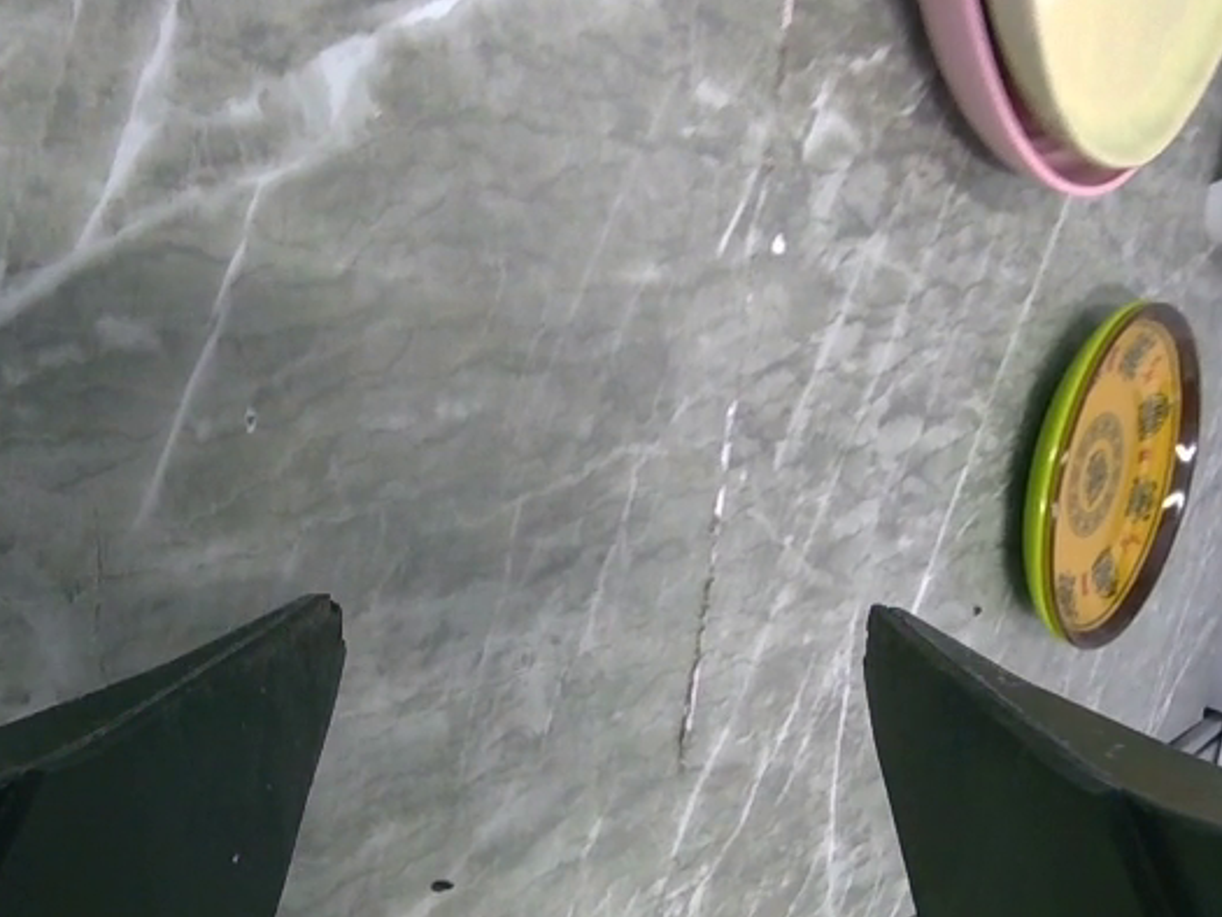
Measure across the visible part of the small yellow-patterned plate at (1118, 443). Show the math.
Physical size ≈ 14.7 cm
Edges: (1075, 643), (1148, 304)
Size in the image = √((1148 − 1075)² + (643 − 304)²) = 347 px
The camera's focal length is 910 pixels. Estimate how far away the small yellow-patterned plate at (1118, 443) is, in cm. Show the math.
Depth = focal length × physical size / size in the image = 910 × 14.7 / 347 = 38.6 cm
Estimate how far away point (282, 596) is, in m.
0.166
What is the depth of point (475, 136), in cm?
17.3
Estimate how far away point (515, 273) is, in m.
0.185
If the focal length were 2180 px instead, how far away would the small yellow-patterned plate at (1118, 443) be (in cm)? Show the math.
Depth = focal length × physical size / size in the image = 2180 × 14.7 / 347 = 92.4 cm
